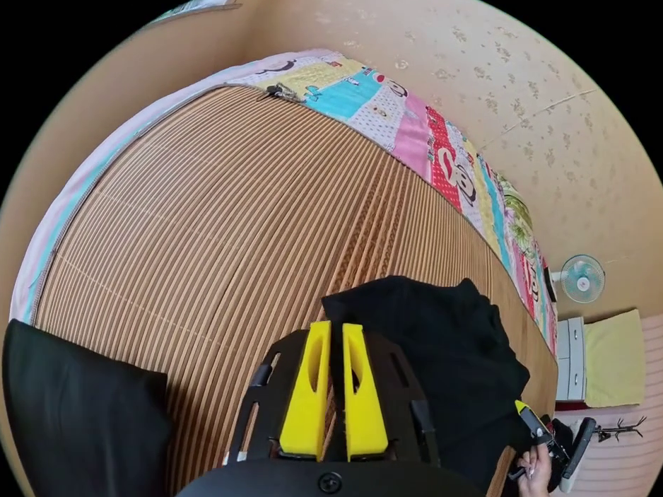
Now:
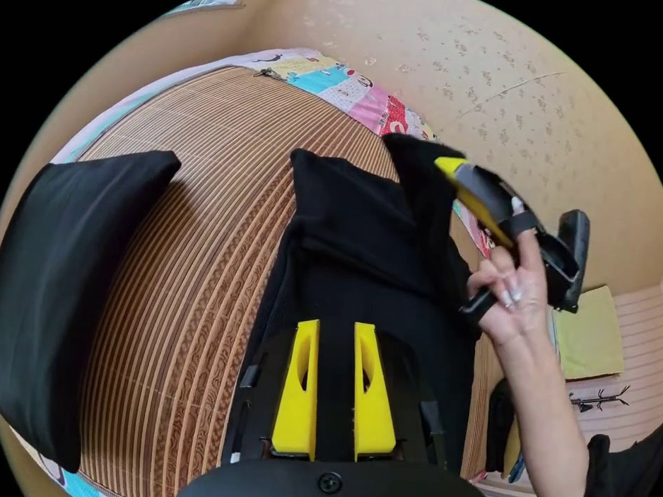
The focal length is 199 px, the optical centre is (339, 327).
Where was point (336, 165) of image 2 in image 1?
[392, 296]
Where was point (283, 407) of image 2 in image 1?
moved
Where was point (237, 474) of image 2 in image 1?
on the gripper
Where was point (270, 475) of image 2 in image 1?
on the gripper
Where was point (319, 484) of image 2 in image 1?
on the gripper
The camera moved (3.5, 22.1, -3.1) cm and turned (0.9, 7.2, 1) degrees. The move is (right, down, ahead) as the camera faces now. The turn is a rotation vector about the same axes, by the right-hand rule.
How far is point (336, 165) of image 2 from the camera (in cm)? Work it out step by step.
Match in image 1: (392, 296)
Lens distortion: too large to triangulate
Estimated depth ≈ 25.3 cm
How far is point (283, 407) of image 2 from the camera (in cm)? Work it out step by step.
Match in image 1: it moved, so can't triangulate
Estimated depth ≈ 7.2 cm
